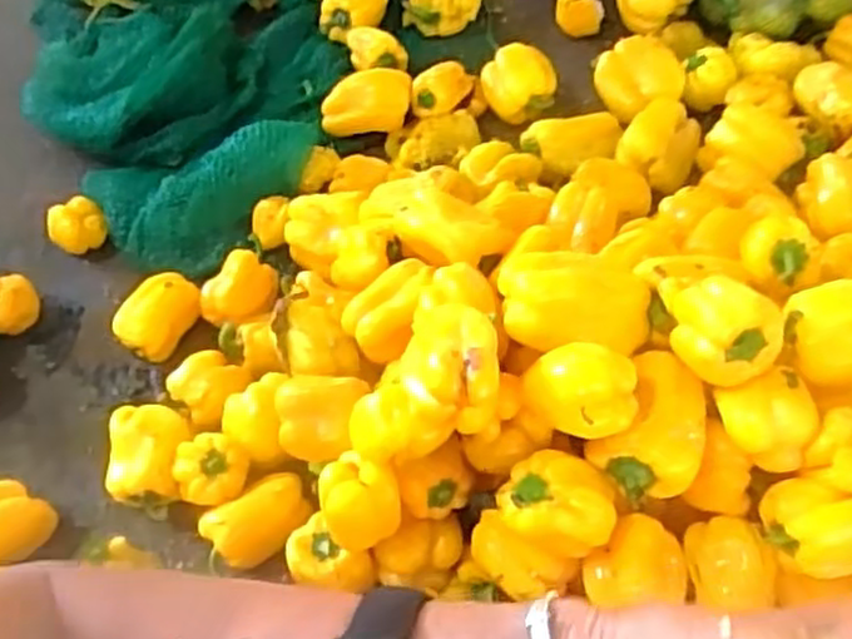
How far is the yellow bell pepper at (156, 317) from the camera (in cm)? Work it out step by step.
Endpoints: (186, 278), (131, 351)
True size ≈ 9.7 cm
Size in the image = √((186 − 131)² + (351 − 278)²) = 91 px
Focal length ≈ 880 px
Depth = focal length × true size ÷ size in the image = 880 × 9.7 ÷ 91 = 93.8 cm
